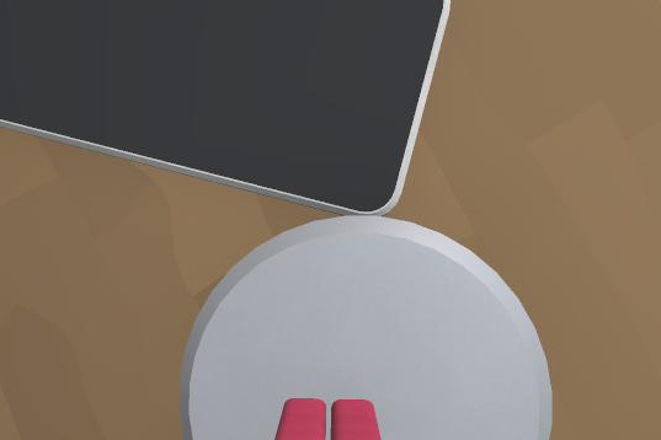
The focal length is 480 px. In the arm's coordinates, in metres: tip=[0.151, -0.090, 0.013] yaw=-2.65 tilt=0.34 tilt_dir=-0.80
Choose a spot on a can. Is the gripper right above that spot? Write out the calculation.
Can: pixel (382, 347)
Going straight down, the gripper lands at: (334, 400)
Offset right in the picture ≈ 0.010 m
Offset up in the picture ≈ 0.013 m
Picture right, in the arm's axes = (cos(yaw), sin(yaw)) = (cos(-2.65), sin(-2.65)) = (-0.882, -0.472)
Picture up, in the arm's axes = (-sin(yaw), cos(yaw)) = (0.472, -0.882)
Move = offset right × picture right + offset up × picture up = 0.010 × (-0.882, -0.472) + 0.013 × (0.472, -0.882) = (-0.003, -0.016) m
Target = tip + move = (0.151, -0.090) + (-0.003, -0.016) = (0.148, -0.106) m
Length of the move = √((-0.003)² + (-0.016)²) = 0.016 m
Lined up (within 0.02 m)? 0.016 < 0.02, so yes
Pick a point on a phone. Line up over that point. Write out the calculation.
Phone: pixel (204, 62)
Going straight down, the gripper lands at: (334, 400)
Offset right in the picture ≈ -0.041 m
Offset up in the picture ≈ 0.086 m
Picture right, in the arm's axes = (cos(yaw), sin(yaw)) = (cos(-2.65), sin(-2.65)) = (-0.882, -0.472)
Picture up, in the arm's axes = (-sin(yaw), cos(yaw)) = (0.472, -0.882)
Move = offset right × picture right + offset up × picture up = -0.041 × (-0.882, -0.472) + 0.086 × (0.472, -0.882) = (0.077, -0.056) m
Target = tip + move = (0.151, -0.090) + (0.077, -0.056) = (0.228, -0.146) m
Length of the move = √(0.077² + (-0.056)²) = 0.095 m
Lined up already (within 0.02 m)? 0.095 ≥ 0.02, so no
